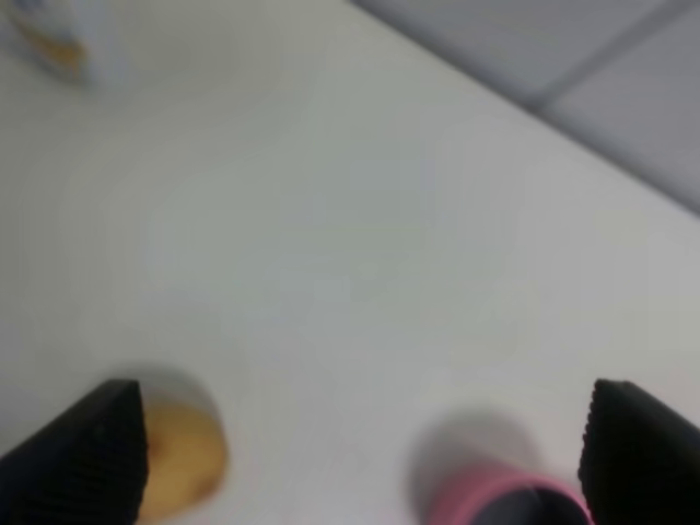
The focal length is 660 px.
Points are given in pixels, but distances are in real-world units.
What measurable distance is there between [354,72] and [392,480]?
9.54 inches

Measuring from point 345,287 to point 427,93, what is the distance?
5.12 inches

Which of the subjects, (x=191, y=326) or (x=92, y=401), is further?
(x=191, y=326)

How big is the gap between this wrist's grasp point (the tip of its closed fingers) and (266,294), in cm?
26.4

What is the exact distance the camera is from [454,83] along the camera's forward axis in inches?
16.12

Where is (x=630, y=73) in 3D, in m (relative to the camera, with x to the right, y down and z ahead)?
(0.170, -0.116, 0.401)

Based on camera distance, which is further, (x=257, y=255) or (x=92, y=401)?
(x=257, y=255)

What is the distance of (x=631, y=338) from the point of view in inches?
16.12

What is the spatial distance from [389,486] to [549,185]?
0.675ft

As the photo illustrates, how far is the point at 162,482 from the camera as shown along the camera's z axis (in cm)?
32.5

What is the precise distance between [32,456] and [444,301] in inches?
12.60

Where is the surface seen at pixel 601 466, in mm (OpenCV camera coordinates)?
(45, 35, 118)

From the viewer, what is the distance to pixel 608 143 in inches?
17.42

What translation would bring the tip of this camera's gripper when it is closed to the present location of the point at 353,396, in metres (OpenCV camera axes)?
(-0.001, 0.044, 0.261)

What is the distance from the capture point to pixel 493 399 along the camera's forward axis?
392mm

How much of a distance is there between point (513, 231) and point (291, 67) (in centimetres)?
16.8

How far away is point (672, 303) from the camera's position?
416 mm

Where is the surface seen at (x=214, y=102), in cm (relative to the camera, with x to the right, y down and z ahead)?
(-7.8, -9.7, 39.1)

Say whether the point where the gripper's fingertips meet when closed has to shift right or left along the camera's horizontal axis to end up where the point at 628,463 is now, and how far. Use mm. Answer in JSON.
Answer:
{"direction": "right", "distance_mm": 41}

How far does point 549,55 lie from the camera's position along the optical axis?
410mm

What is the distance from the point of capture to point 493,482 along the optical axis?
1.154ft

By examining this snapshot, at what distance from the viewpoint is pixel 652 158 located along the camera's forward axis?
439 mm

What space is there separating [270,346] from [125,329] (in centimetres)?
8.1

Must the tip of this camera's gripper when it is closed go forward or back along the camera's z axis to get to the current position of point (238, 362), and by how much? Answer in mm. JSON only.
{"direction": "forward", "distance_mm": 253}
